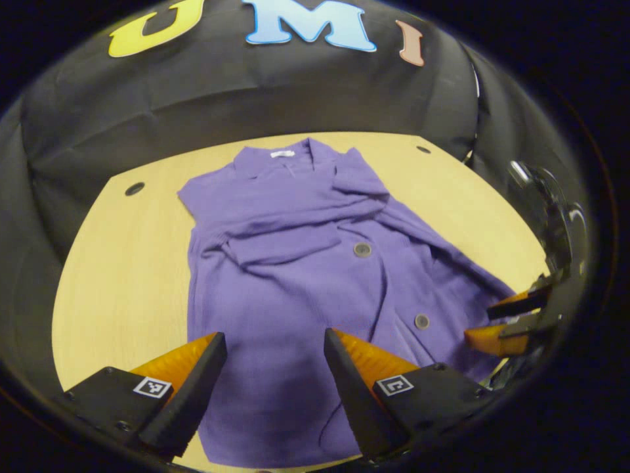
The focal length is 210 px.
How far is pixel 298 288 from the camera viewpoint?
223 mm

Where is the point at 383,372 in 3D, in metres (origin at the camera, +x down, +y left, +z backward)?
(0.078, -0.040, -0.083)

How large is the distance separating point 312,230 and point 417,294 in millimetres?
167

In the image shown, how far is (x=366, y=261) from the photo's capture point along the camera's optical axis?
25.5 cm

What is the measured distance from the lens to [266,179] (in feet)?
1.25

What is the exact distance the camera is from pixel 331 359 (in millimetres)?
116

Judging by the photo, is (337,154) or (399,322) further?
(337,154)

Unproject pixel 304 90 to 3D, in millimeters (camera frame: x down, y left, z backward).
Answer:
(-493, 4, -483)

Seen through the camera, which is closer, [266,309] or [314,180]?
[266,309]

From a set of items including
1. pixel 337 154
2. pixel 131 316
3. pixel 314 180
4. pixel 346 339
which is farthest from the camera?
pixel 337 154

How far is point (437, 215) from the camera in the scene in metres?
0.38

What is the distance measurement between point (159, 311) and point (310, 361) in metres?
0.19

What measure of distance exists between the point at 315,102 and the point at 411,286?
0.62m

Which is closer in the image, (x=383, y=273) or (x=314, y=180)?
(x=383, y=273)

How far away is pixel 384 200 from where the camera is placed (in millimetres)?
315

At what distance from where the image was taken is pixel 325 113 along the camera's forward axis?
0.57m

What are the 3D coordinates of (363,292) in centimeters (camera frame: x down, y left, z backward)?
(7.1, -5.7, -22.9)

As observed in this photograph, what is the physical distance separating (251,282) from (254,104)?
1.851 ft

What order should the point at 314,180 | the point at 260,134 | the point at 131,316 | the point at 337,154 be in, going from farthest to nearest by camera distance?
the point at 260,134 > the point at 337,154 > the point at 314,180 > the point at 131,316

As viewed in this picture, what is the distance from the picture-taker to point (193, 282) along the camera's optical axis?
213 millimetres

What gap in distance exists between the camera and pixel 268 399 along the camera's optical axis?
0.14 metres

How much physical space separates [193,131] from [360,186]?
1.715ft

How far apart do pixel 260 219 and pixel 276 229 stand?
0.03 m
